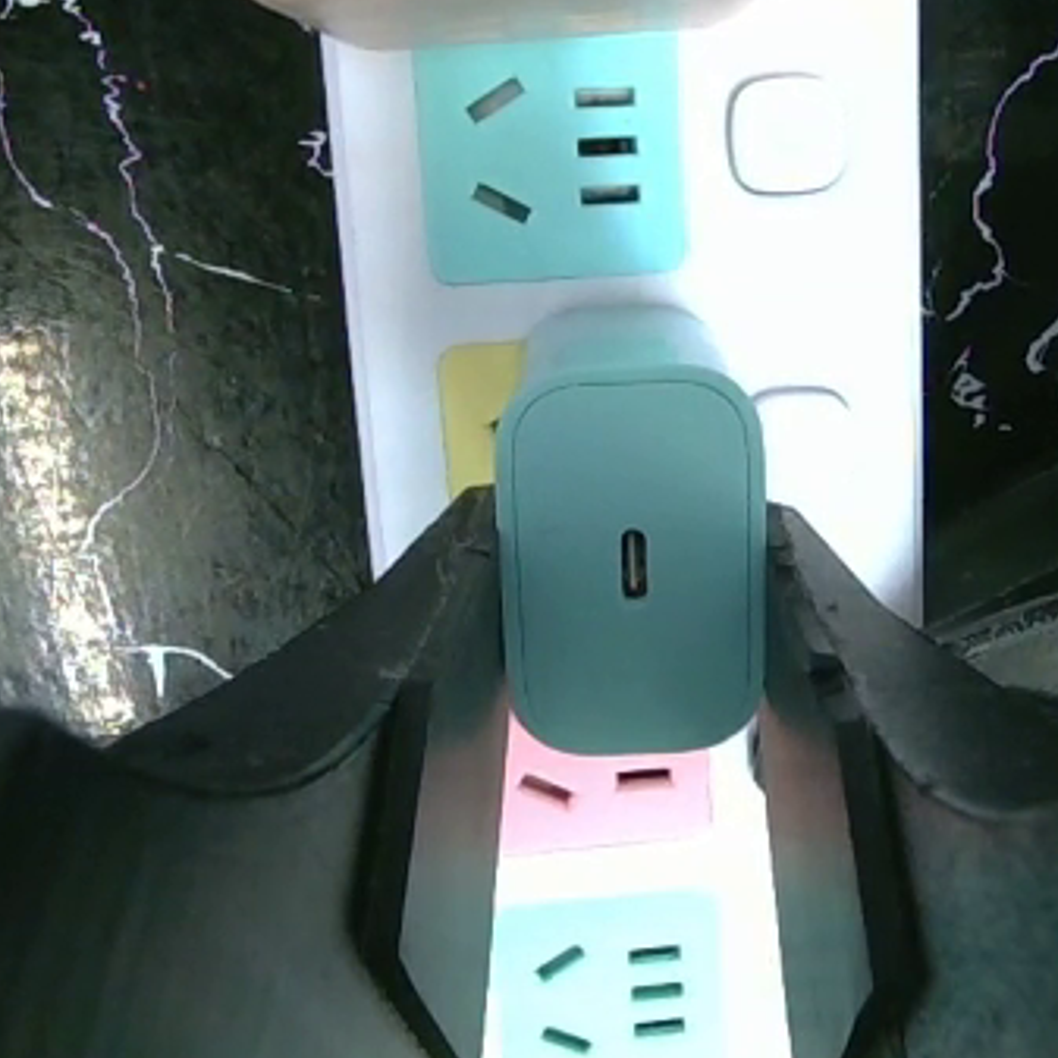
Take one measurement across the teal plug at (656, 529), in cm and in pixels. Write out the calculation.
Real size ≈ 2.7 cm
Endpoints: (499, 535), (763, 525)
Size in pixels = √((763 - 499)² + (535 - 525)²) = 264 px
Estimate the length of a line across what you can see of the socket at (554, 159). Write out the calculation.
Real size ≈ 3.3 cm
Endpoints: (423, 167), (680, 152)
Size in pixels = √((680 - 423)² + (167 - 152)²) = 257 px
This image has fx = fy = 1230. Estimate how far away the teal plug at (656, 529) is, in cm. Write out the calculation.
Distance from the camera = focal length × real size / size in pixels = 1230 × 2.7 / 264 = 12.6 cm
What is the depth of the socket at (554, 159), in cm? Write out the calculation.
Distance from the camera = focal length × real size / size in pixels = 1230 × 3.3 / 257 = 15.8 cm
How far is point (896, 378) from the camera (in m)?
0.171
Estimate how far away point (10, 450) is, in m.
0.183
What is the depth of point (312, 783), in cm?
6.3
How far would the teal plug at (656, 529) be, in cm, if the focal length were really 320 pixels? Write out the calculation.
Distance from the camera = focal length × real size / size in pixels = 320 × 2.7 / 264 = 3.3 cm
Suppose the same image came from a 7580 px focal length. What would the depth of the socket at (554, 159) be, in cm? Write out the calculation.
Distance from the camera = focal length × real size / size in pixels = 7580 × 3.3 / 257 = 97.3 cm
